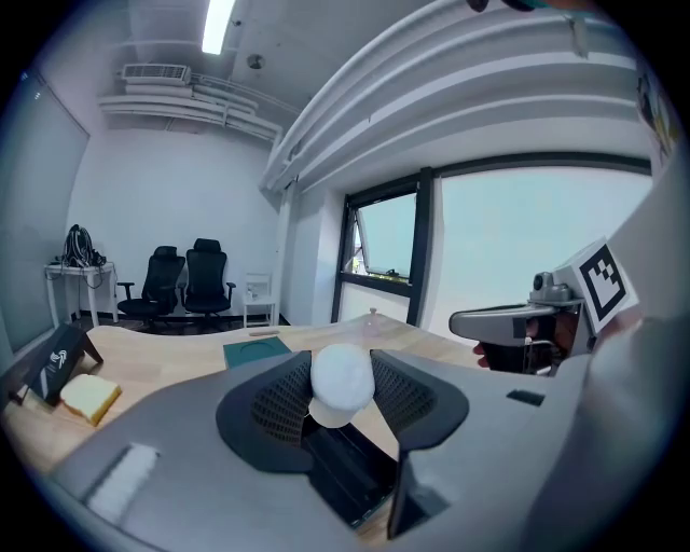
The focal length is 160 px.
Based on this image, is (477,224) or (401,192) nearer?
(477,224)

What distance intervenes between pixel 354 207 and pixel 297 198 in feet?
3.48

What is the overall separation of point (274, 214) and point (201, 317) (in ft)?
6.10

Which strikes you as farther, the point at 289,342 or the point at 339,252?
the point at 339,252

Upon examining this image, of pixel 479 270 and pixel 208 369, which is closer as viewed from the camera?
pixel 208 369

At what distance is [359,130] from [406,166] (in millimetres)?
463

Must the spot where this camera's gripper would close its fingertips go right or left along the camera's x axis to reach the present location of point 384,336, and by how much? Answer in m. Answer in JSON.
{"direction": "right", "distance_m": 0.164}

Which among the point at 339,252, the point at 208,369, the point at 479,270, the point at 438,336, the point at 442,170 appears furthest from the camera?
the point at 339,252

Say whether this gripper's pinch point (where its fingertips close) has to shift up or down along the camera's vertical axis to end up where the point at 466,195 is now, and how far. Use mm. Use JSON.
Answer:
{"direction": "up", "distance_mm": 583}

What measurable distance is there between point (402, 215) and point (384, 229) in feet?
0.86

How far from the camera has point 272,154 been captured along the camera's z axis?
169.8 cm

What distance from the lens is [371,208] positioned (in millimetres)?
1640

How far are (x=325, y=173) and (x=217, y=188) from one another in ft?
4.95

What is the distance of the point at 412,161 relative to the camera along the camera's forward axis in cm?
96.4

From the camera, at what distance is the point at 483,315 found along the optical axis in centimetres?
13.8

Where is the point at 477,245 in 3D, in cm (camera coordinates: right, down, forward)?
(83.8, -18.1, 85.7)

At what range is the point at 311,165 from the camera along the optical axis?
166.8cm

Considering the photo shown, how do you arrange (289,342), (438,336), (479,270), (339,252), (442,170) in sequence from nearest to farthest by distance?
(289,342), (438,336), (479,270), (442,170), (339,252)

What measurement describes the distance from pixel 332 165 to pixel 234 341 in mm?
1730

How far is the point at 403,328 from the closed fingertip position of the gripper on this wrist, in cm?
77.1

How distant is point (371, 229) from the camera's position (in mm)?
1736

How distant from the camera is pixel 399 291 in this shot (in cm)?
120.5

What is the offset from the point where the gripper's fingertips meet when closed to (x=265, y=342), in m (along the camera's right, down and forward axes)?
(-0.217, 0.129, 0.280)

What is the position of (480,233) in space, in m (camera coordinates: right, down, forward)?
(0.855, -0.255, 0.837)

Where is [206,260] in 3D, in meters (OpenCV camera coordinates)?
(-1.726, -0.169, 1.680)

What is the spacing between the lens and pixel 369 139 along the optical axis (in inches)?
42.55

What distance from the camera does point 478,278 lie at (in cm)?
85.0
